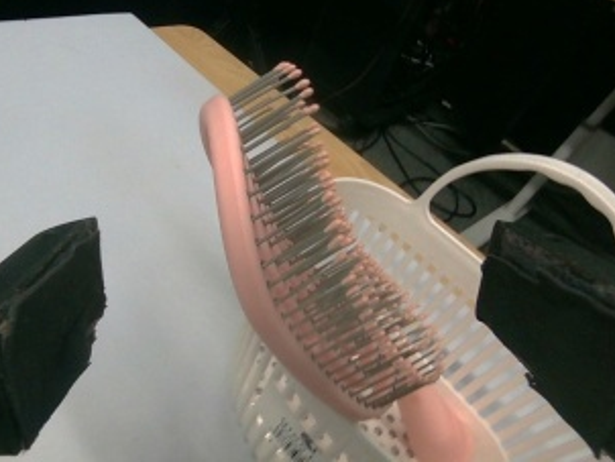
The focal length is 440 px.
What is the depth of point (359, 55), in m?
1.507
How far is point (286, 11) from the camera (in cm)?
146.7
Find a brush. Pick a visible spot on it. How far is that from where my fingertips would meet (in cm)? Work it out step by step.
Where the fingertips would meet: at (280, 243), depth ≈ 11.2 cm
Brush: at (334, 318), depth ≈ 10.4 cm
Ahead = object depth - fingertip depth = 10.4 - 11.2 = -0.8 cm
Right of the fingertips ≈ 1.2 cm
Down from the fingertips ≈ 1.7 cm
Distance = sqrt(ahead^2 + right^2 + down^2) = sqrt((-0.8)^2 + 1.2^2 + 1.7^2) = 2.2 cm
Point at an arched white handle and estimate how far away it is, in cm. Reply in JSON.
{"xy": [520, 161], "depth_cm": 17.8}
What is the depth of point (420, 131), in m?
1.896
